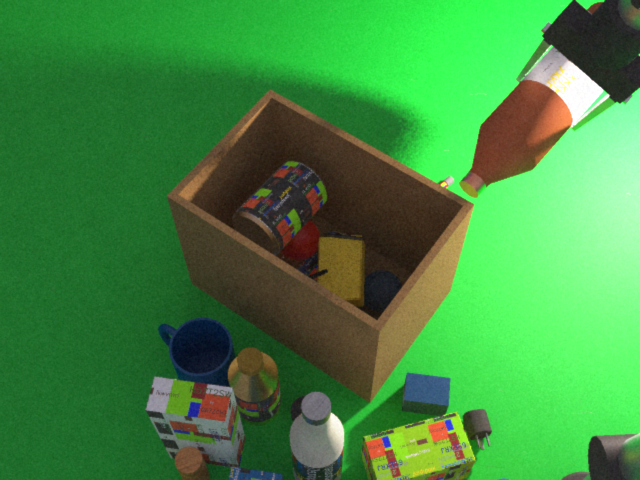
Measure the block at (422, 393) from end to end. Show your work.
Real size ≈ 5.5 cm
Endpoints: (404, 391), (448, 397)
Size in pixels = √((448 - 404)² + (397 - 391)²) = 44 px
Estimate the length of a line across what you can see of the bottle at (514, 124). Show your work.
Real size ≈ 8.5 cm
Endpoints: (496, 108), (547, 153)
Size in pixels = √((547 - 496)² + (153 - 108)²) = 68 px
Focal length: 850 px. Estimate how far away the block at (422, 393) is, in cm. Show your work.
Depth = focal length · real size / size in pixels = 850 · 5.5 / 44 = 106.2 cm
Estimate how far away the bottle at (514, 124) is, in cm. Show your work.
Depth = focal length · real size / size in pixels = 850 · 8.5 / 68 = 106.2 cm
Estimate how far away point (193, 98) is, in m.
1.362
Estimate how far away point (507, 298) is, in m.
1.177
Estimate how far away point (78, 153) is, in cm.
130.7
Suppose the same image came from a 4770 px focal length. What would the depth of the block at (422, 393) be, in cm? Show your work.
Depth = focal length · real size / size in pixels = 4770 · 5.5 / 44 = 596.2 cm
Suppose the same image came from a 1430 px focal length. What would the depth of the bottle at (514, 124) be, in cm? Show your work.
Depth = focal length · real size / size in pixels = 1430 · 8.5 / 68 = 178.8 cm
